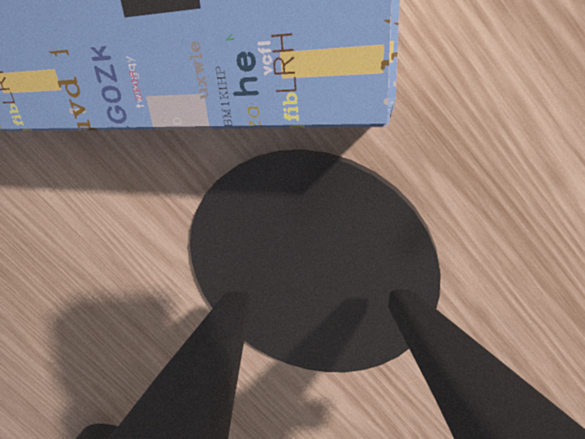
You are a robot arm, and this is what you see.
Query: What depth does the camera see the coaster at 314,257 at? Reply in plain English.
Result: Around 0.133 m.
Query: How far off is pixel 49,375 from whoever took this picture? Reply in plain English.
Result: About 0.235 m.
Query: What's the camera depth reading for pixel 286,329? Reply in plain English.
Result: Somewhere near 0.152 m.
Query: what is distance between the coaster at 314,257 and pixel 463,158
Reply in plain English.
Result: The distance is about 0.058 m.
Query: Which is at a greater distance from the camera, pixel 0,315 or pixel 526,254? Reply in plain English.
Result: That would be pixel 0,315.
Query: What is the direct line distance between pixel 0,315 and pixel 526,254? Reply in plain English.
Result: Around 0.271 m.
